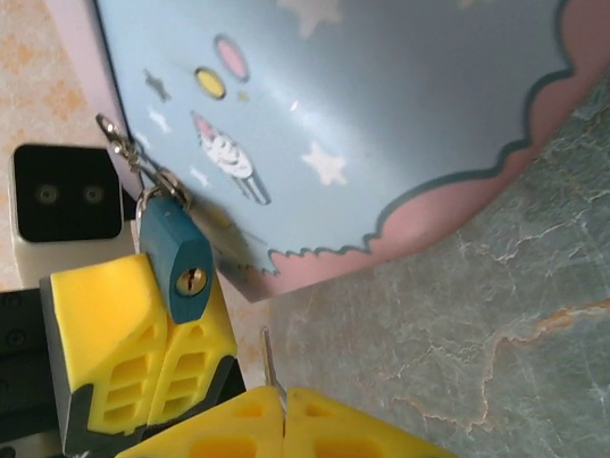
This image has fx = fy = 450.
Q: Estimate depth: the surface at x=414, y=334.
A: The surface at x=414, y=334 lies at roughly 25.3 cm from the camera.
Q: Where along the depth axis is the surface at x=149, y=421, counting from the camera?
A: The estimated depth of the surface at x=149, y=421 from the camera is 13.9 cm.
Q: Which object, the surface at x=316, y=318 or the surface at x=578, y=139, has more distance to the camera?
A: Out of the surface at x=316, y=318 and the surface at x=578, y=139, the one further from the camera is the surface at x=316, y=318.
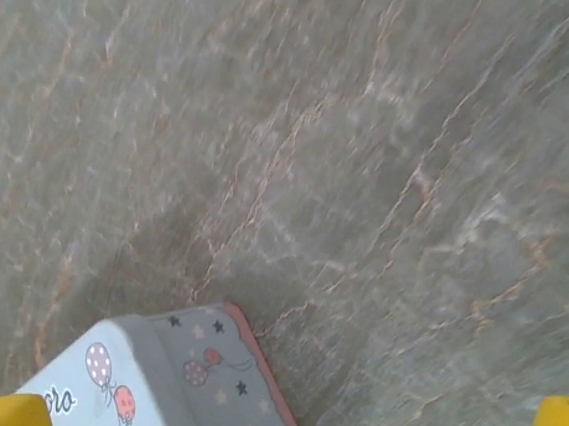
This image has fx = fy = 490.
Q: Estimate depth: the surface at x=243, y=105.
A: The surface at x=243, y=105 lies at roughly 24.9 cm from the camera.
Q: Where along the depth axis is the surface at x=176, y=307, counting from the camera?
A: The estimated depth of the surface at x=176, y=307 from the camera is 27.0 cm.
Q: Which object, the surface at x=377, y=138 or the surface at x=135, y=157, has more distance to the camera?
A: Out of the surface at x=377, y=138 and the surface at x=135, y=157, the one further from the camera is the surface at x=135, y=157.
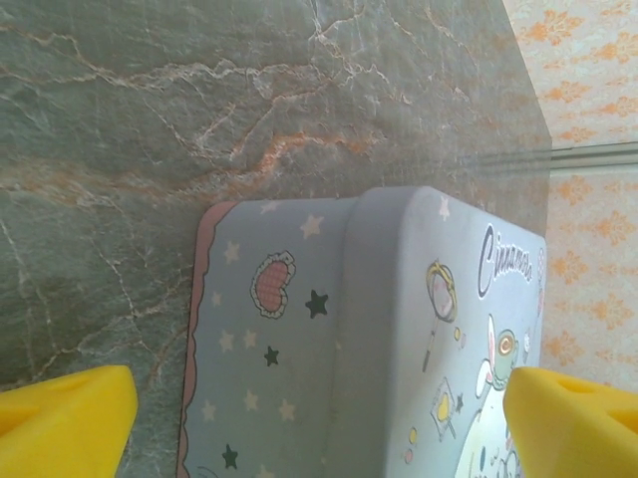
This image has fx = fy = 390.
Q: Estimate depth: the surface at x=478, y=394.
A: The surface at x=478, y=394 lies at roughly 12.0 cm from the camera.
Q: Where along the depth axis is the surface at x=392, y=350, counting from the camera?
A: The estimated depth of the surface at x=392, y=350 from the camera is 8.2 cm.
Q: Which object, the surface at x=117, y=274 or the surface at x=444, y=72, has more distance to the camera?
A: Out of the surface at x=117, y=274 and the surface at x=444, y=72, the one further from the camera is the surface at x=444, y=72.
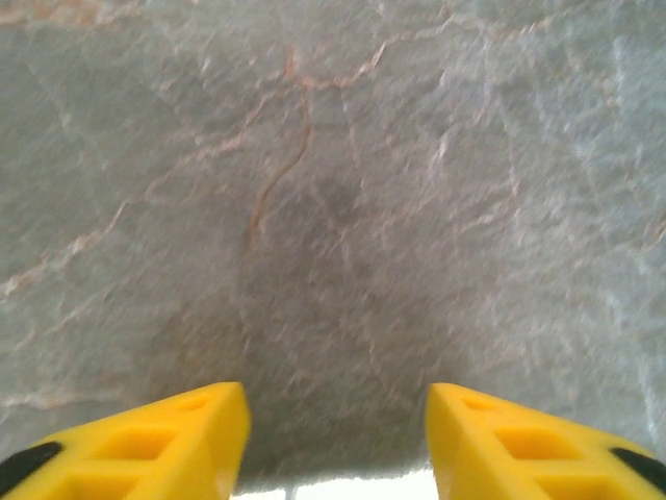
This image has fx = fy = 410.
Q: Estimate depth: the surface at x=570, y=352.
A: The surface at x=570, y=352 lies at roughly 10.0 cm from the camera.
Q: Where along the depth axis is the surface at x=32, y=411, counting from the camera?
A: The estimated depth of the surface at x=32, y=411 from the camera is 8.9 cm.
